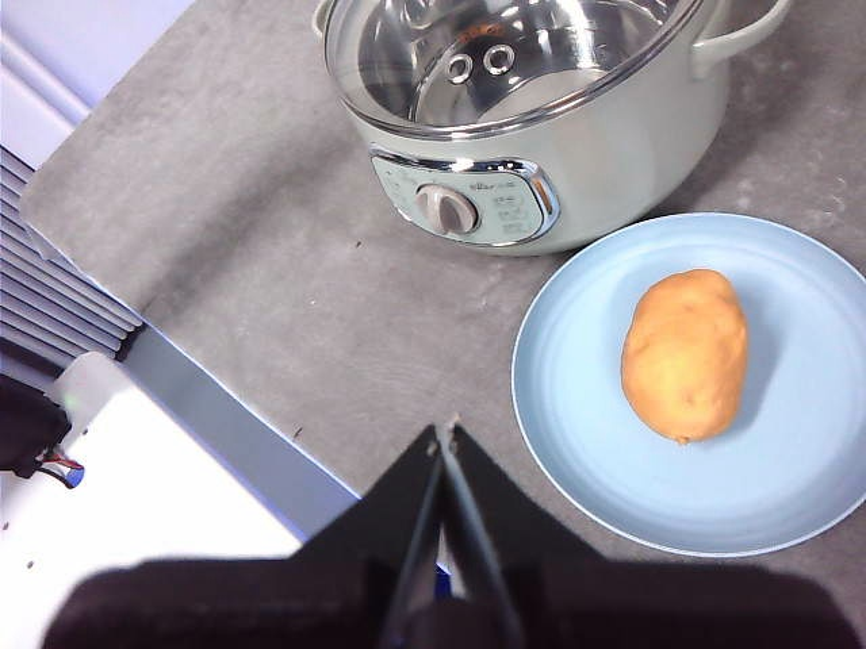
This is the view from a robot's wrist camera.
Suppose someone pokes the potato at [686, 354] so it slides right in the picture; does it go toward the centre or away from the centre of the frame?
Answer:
Away from the centre.
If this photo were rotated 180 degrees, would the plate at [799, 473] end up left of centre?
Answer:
Yes.
